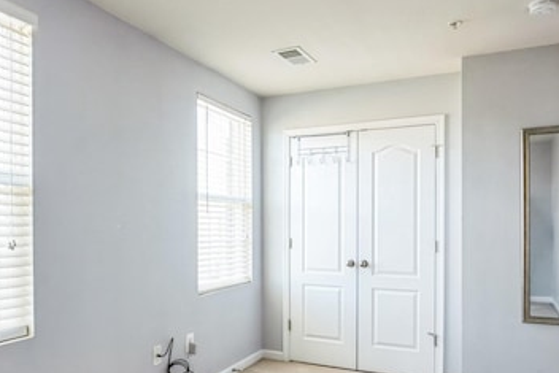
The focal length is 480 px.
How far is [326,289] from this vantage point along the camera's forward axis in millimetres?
4504

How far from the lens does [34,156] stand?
2.32 meters

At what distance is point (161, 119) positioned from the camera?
333 cm

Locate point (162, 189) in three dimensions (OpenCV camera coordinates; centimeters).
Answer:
(-82, 3, 332)

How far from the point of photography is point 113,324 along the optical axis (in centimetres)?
277

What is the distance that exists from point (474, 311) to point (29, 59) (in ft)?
11.0

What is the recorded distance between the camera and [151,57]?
3.26 meters

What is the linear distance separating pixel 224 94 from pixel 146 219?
4.93 ft

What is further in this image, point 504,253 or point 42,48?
point 504,253

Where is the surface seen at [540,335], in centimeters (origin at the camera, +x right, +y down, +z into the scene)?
(183, 106, 348)

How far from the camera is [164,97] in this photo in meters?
3.38

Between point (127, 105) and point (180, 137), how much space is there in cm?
60

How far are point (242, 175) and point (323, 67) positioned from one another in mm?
1208

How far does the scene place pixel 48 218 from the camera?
93.3 inches

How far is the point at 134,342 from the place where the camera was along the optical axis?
9.65ft

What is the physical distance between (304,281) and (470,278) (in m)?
1.51

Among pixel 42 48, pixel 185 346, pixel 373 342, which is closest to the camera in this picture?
pixel 42 48

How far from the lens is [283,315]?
4.63 metres

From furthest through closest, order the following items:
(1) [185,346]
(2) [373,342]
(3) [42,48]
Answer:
(2) [373,342]
(1) [185,346]
(3) [42,48]

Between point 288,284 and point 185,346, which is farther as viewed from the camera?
point 288,284

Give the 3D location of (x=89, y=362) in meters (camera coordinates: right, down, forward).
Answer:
(-1.07, 0.99, 2.58)

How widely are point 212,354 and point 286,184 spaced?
1.76 metres

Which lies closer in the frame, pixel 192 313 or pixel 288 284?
pixel 192 313
